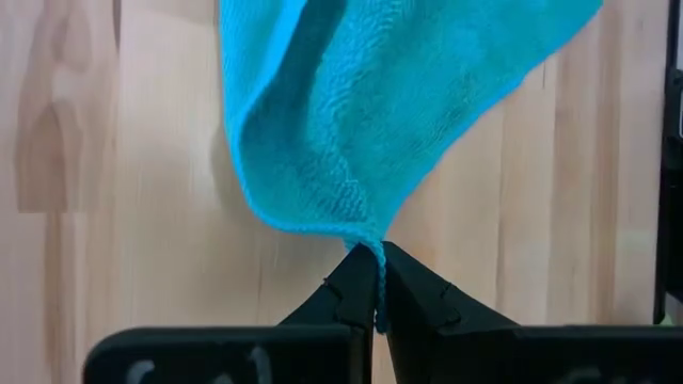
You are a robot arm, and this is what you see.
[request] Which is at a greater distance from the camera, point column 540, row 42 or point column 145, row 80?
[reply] point column 540, row 42
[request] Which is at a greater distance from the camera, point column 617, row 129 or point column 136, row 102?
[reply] point column 617, row 129
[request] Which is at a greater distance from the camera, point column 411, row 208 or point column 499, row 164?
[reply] point column 499, row 164
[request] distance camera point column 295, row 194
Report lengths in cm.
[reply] 12.8
